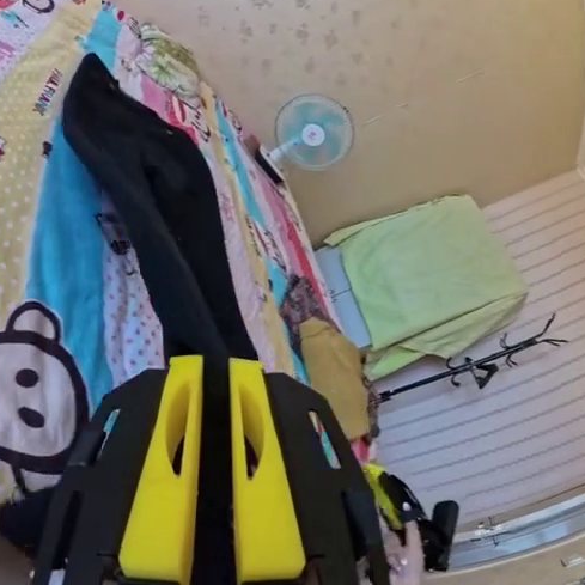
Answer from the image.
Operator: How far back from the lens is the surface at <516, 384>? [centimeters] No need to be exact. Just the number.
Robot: 228
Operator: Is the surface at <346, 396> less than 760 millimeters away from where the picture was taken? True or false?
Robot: false
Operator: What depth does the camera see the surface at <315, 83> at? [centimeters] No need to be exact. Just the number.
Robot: 180
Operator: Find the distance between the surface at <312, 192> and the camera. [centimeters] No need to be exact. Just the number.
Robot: 250
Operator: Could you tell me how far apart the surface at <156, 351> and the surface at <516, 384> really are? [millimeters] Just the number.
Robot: 2711
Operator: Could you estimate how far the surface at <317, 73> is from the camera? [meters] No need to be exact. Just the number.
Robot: 1.75
